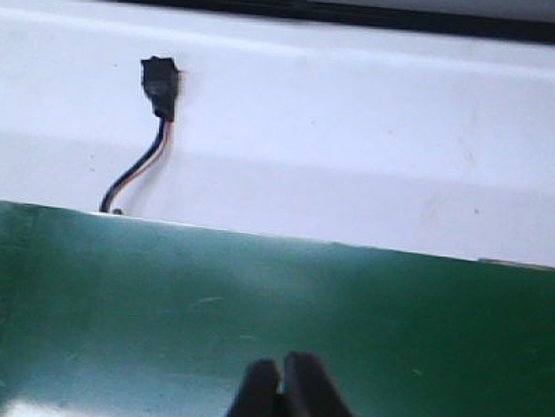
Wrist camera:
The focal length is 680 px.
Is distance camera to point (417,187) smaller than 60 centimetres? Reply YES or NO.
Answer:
YES
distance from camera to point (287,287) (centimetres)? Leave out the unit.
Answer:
30.2
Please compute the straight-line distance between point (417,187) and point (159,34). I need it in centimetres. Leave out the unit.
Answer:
19.6
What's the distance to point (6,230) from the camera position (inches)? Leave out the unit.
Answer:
12.8
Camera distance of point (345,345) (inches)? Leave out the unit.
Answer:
11.4
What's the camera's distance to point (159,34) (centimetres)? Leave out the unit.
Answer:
45.2
